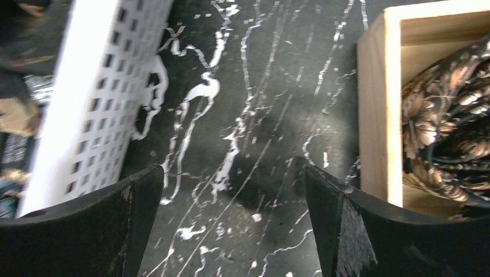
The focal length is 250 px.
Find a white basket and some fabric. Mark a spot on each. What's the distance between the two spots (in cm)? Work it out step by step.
White basket: pixel (114, 27), depth ≈ 10.5 cm
Fabric: pixel (446, 93), depth ≈ 12.5 cm
Difference across the image ≈ 15.9 cm
Depth difference = 12.5 − 10.5 = 2.0 cm
Distance = √(difference across the image² + depth difference²) = √(15.9² + 2.0²) = 16.0 cm
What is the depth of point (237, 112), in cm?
18.3
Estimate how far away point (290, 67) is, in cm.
17.5
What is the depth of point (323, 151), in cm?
17.5
